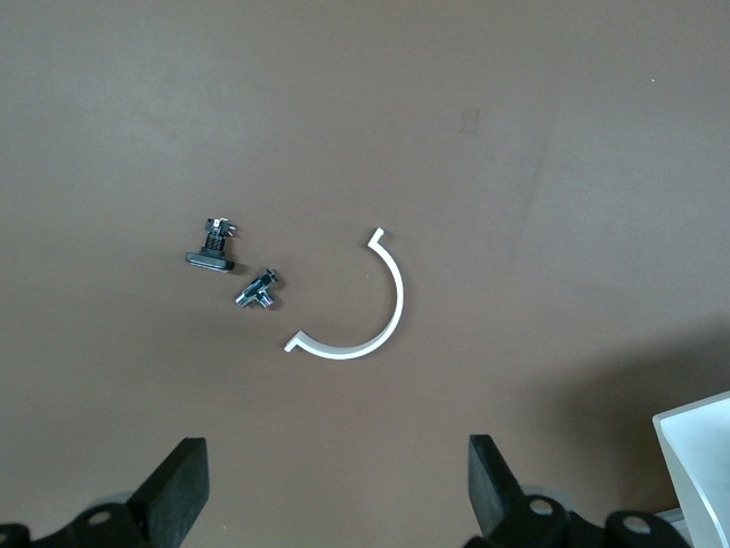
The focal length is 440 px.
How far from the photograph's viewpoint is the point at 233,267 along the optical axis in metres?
0.56

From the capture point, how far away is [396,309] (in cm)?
55.2

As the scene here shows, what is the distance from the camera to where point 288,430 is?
1.951ft

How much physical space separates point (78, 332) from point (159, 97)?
1.074ft

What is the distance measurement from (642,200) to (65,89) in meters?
0.72

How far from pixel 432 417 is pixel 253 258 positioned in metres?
0.31

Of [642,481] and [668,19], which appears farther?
[642,481]

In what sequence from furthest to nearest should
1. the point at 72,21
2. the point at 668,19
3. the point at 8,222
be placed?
1. the point at 8,222
2. the point at 72,21
3. the point at 668,19

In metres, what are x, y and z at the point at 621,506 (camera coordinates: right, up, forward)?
(0.338, -0.304, 0.586)

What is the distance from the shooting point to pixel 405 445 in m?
0.59

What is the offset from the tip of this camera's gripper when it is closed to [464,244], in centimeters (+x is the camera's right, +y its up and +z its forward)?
(12.9, 10.4, 38.1)

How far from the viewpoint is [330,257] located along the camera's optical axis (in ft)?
1.83

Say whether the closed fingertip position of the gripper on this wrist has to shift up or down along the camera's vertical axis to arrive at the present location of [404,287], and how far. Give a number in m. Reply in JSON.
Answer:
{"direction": "up", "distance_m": 0.052}

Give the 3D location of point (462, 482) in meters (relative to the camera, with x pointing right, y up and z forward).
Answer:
(0.127, -0.274, 0.593)

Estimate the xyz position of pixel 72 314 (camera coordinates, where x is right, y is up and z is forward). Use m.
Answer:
(-0.396, -0.048, 0.586)

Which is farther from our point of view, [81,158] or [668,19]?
[81,158]

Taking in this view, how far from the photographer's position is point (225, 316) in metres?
0.58

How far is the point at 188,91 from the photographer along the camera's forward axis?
0.54 m

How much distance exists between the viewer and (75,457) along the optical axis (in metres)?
0.62

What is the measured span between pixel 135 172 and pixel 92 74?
0.414 feet

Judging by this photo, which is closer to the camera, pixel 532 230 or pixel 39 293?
pixel 532 230

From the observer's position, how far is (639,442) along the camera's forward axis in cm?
57.1

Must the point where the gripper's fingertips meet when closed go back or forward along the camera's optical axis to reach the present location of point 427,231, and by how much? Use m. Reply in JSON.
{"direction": "forward", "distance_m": 0.381}

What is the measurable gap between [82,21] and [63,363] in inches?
17.22

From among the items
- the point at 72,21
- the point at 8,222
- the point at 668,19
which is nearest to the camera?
the point at 668,19

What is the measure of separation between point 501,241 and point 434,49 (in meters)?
0.24

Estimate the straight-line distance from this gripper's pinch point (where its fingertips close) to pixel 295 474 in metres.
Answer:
0.49
